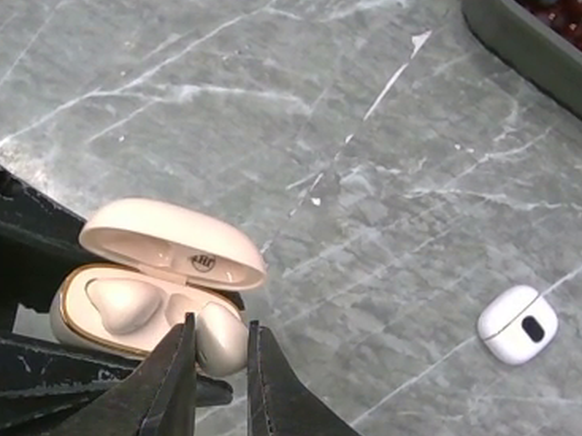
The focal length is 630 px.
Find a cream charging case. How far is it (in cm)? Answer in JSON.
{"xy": [176, 252], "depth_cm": 17.1}
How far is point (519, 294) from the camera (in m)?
0.426
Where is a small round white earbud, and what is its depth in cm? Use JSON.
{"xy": [127, 303], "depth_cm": 16.1}
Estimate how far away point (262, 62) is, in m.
0.460
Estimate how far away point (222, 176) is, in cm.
43.6
